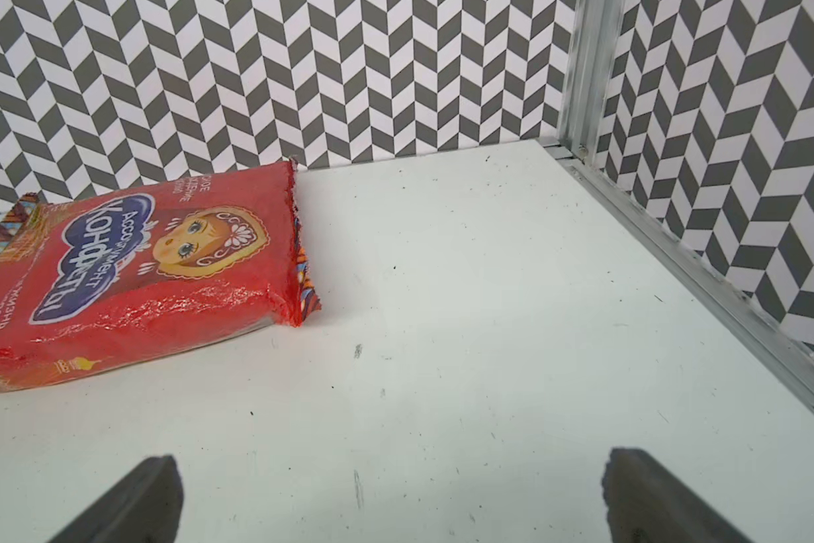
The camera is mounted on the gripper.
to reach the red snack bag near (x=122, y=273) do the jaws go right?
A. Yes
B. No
B
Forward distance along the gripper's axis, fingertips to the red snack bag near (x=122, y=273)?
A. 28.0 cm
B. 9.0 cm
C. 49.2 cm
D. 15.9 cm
D
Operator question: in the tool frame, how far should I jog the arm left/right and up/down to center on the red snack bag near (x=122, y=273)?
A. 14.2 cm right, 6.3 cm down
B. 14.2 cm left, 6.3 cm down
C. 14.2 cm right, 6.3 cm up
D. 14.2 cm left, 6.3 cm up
B
